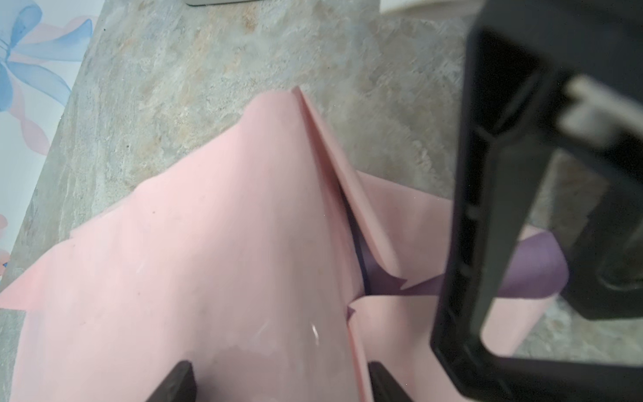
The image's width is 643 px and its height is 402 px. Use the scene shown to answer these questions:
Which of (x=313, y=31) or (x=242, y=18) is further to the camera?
(x=242, y=18)

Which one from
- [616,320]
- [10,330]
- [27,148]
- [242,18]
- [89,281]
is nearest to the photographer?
[616,320]

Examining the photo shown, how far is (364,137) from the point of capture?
0.514 ft

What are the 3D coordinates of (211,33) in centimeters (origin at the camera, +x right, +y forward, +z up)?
(-9.4, 23.9, 13.2)

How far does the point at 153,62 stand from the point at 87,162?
0.130 meters

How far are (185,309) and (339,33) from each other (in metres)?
0.163

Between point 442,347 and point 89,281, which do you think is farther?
point 89,281

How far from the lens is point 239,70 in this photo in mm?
215

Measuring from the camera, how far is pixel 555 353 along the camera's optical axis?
0.112 metres

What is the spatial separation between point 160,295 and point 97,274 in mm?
52

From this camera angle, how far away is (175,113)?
9.45 inches

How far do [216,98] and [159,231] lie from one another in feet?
0.440

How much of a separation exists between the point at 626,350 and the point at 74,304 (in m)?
0.227

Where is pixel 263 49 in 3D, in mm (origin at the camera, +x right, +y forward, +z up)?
(-43, 207, 102)

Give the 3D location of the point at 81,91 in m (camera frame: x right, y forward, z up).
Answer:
(-0.303, 0.332, 0.129)

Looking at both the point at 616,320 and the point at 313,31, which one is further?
the point at 313,31

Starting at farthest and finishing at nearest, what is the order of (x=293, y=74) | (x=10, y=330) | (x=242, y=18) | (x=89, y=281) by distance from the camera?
1. (x=10, y=330)
2. (x=242, y=18)
3. (x=293, y=74)
4. (x=89, y=281)

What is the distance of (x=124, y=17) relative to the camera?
1.042 feet

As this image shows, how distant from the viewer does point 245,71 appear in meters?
0.212

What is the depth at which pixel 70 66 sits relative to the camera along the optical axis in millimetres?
363

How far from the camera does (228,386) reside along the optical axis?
3.34 inches

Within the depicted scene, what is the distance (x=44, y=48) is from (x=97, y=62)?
0.089m

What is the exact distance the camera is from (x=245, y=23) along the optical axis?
8.73 inches
